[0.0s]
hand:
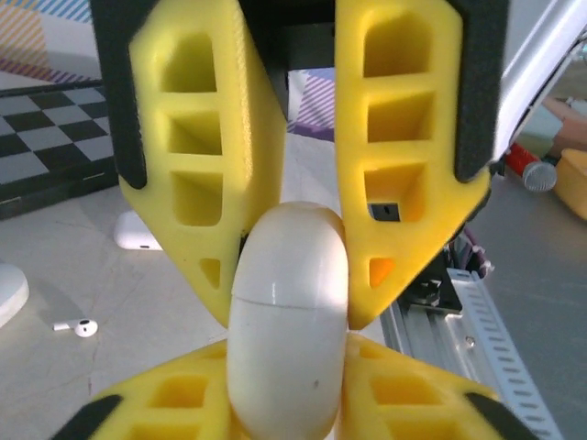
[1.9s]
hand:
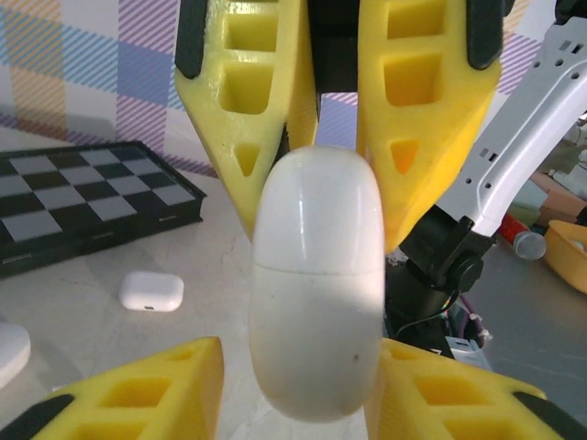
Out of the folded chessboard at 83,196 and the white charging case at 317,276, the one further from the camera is the folded chessboard.
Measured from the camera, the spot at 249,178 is 7.3 cm away.
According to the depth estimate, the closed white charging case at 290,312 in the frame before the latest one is 5.7 cm from the camera.
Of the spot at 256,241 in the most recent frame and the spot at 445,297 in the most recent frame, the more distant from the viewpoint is the spot at 445,297 in the most recent frame.
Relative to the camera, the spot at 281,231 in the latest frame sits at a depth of 6.5 cm.
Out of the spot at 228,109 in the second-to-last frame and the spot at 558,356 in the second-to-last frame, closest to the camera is the spot at 228,109 in the second-to-last frame.
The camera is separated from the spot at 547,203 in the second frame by 78.5 cm.
